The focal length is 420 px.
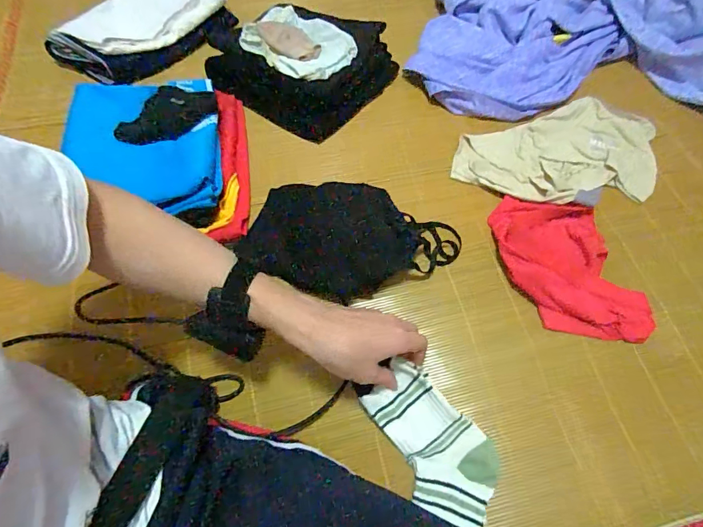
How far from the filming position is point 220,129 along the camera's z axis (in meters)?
0.630

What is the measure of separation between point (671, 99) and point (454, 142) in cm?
42.1

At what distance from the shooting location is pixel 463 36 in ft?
2.378

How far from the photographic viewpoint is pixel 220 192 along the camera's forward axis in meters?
0.585

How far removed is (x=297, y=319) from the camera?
1.279 feet

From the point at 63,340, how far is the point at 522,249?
0.552m

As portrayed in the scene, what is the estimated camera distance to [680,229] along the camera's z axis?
0.552 m

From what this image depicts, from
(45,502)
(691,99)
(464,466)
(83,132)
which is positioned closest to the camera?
(45,502)

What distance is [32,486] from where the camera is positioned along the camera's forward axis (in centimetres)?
30.0

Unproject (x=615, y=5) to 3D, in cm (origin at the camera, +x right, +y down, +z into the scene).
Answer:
(49.8, -48.5, 73.7)

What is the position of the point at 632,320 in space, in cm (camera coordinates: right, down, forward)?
(33.9, 7.0, 47.6)

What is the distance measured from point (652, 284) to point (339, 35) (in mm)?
590

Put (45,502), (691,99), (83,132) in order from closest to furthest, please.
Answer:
(45,502) < (83,132) < (691,99)

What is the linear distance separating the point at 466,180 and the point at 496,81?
202 millimetres

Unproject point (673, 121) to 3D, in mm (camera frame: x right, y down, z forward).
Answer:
(554, -242, 665)

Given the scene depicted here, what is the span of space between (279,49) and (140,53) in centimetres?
25.0

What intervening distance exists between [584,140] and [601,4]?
335 millimetres

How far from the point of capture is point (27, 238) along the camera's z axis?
275mm

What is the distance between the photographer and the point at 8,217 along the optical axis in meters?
0.270

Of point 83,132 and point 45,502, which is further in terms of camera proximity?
point 83,132

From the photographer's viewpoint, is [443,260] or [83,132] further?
[83,132]

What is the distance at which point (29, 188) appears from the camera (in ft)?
0.974

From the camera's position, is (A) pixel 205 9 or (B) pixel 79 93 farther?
(A) pixel 205 9
